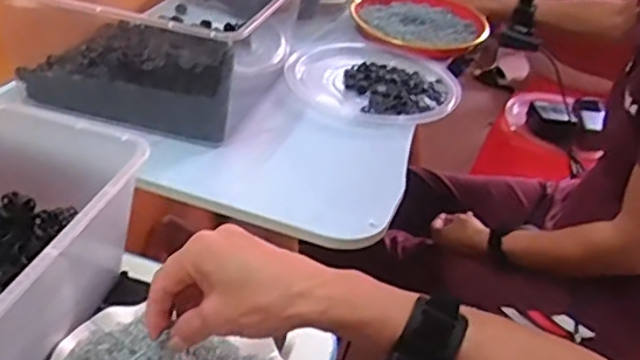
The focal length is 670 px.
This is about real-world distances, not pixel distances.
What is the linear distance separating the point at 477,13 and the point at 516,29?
100mm

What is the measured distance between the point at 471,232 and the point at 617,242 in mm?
217

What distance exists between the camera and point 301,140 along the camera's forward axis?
0.79 meters

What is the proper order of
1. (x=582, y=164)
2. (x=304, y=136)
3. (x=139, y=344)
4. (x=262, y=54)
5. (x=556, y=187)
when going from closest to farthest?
1. (x=139, y=344)
2. (x=304, y=136)
3. (x=262, y=54)
4. (x=556, y=187)
5. (x=582, y=164)

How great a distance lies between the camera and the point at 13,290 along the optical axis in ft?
1.43

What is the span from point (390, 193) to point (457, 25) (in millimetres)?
526

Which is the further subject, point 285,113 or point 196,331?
point 285,113

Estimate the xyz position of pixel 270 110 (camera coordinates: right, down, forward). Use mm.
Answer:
(-61, -86, 833)

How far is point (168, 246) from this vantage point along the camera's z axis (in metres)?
1.40

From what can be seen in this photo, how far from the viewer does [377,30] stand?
41.77 inches

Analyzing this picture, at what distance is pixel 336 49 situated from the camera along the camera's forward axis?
100.1 cm

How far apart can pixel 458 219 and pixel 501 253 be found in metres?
0.10

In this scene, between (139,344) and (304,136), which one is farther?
(304,136)

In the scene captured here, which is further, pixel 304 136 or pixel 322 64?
pixel 322 64

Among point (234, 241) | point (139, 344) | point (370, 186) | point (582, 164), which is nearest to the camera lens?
point (234, 241)

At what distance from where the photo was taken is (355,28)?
43.18 inches

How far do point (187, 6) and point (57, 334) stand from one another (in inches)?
26.40

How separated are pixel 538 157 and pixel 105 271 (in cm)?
93.2

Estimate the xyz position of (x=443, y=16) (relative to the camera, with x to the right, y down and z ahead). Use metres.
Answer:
(0.216, -0.284, 1.159)

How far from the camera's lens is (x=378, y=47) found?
1.03 metres

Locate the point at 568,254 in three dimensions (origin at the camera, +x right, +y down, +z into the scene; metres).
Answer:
(0.310, 0.092, 0.836)

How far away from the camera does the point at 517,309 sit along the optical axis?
2.924ft

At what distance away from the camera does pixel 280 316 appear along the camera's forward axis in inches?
17.26
